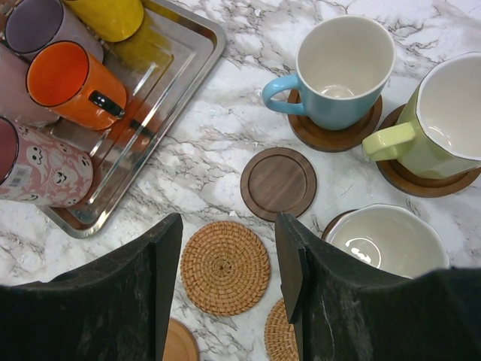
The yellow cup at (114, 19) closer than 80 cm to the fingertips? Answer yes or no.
Yes.
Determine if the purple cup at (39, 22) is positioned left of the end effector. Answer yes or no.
Yes.
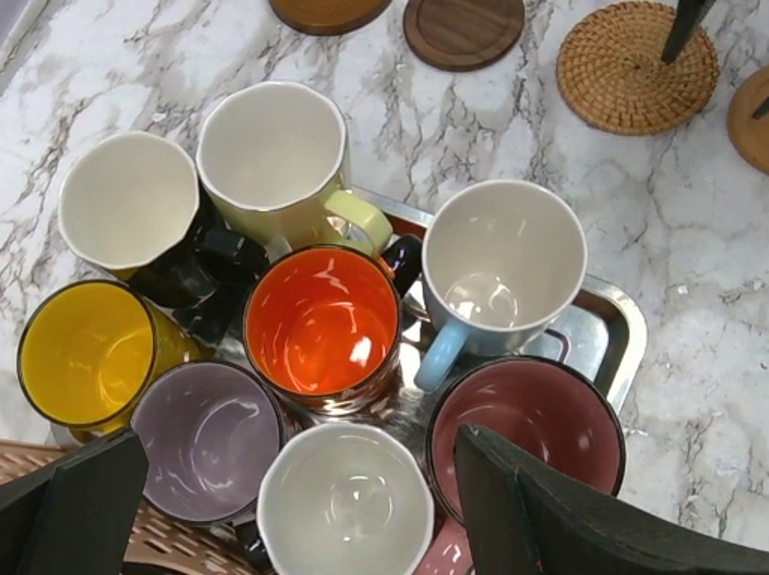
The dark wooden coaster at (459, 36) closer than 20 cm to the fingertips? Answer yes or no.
No.
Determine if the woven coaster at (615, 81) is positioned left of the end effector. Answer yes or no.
No.
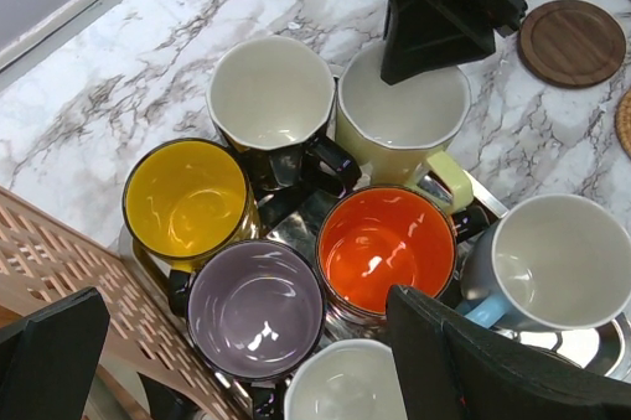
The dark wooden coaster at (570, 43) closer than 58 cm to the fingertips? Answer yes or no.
Yes.
